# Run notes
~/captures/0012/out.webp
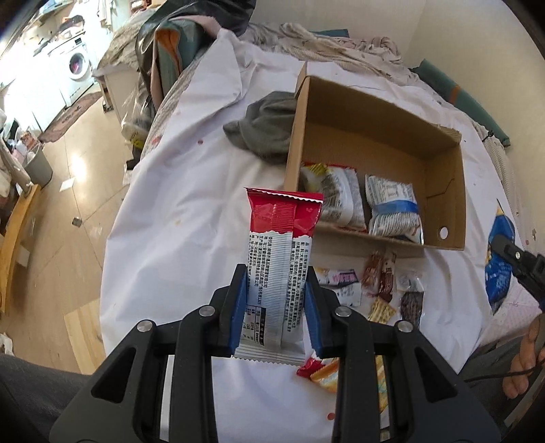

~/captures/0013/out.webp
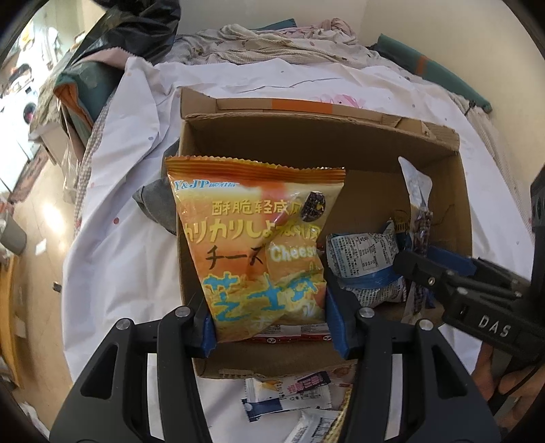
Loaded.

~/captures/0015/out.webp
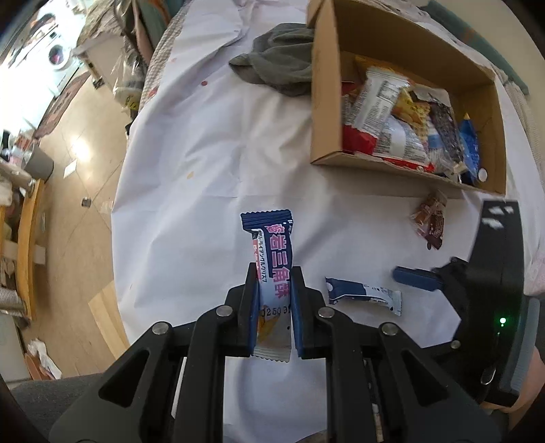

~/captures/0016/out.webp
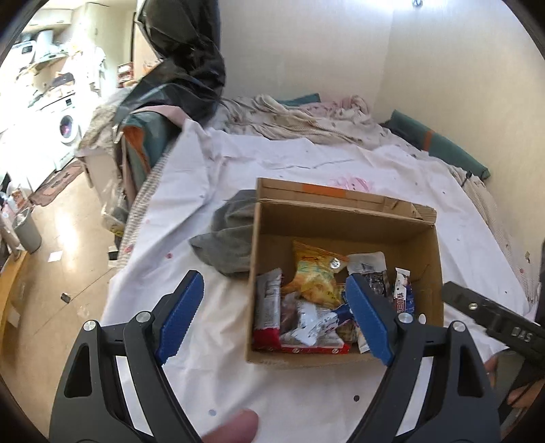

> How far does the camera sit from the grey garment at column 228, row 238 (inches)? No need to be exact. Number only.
14
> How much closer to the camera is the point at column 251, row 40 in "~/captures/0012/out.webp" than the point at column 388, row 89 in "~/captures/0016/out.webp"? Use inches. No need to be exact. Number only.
24
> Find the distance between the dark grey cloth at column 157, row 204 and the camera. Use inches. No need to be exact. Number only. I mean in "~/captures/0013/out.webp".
9
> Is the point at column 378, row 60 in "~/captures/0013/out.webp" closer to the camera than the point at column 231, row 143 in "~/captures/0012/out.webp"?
No.
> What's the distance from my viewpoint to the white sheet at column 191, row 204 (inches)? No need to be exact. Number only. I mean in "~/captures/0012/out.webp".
11
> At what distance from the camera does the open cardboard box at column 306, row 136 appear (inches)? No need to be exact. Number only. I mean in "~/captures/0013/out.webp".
6
